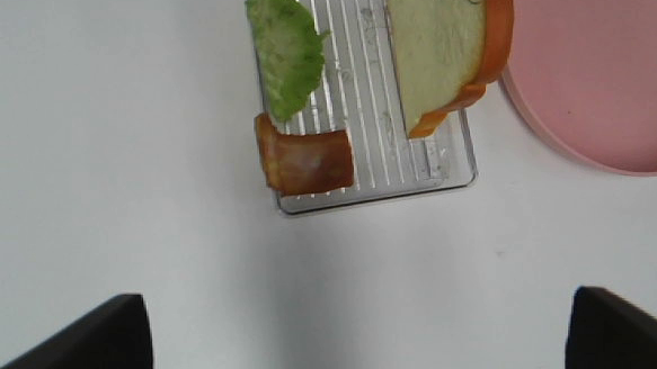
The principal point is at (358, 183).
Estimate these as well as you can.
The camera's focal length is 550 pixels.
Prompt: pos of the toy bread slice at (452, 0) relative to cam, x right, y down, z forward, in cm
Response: (5.4, -10.5, 32.1)

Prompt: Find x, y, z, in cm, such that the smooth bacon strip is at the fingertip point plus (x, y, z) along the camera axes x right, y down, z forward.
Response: (-4.0, -4.6, 27.0)

